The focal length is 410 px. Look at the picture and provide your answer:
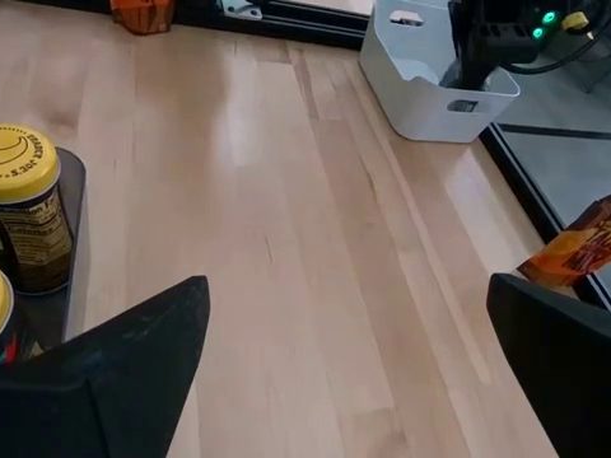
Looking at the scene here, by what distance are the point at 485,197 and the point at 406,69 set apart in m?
0.24

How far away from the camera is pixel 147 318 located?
78 mm

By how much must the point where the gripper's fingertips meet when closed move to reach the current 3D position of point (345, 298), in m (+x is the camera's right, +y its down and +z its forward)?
(0.024, 0.040, 0.239)

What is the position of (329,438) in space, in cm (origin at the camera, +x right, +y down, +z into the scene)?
(1.6, 14.2, 27.9)

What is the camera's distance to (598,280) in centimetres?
42.0

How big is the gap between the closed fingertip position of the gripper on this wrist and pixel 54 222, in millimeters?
202

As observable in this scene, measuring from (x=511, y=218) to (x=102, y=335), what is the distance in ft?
1.59

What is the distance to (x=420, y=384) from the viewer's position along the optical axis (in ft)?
1.05

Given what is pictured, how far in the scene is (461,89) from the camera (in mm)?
468

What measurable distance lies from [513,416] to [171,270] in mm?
294

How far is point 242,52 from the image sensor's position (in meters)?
0.52

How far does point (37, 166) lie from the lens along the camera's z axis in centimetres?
20.9

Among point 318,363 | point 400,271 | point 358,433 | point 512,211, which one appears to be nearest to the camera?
point 358,433

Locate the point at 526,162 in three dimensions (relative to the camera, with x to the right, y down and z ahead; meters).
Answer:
(1.184, -0.358, 2.197)

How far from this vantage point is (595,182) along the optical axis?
227.2cm

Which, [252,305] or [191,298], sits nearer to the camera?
[191,298]

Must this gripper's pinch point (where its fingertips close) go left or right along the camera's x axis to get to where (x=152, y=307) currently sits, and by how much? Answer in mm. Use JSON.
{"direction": "left", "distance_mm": 41}

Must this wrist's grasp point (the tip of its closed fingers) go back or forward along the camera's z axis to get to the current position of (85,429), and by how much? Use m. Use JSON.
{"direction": "back", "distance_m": 0.050}

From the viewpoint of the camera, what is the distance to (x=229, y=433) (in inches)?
10.41

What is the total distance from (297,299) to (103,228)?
0.16 metres

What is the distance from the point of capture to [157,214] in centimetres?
34.7

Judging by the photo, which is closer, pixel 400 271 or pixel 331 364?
pixel 331 364

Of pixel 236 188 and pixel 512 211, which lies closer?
pixel 236 188

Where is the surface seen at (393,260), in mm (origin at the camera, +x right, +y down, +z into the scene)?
(83, 29, 387)

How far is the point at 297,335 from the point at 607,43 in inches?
160.68

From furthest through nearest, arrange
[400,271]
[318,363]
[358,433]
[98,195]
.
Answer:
[400,271] > [98,195] > [318,363] > [358,433]

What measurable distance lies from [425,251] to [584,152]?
262.6 cm
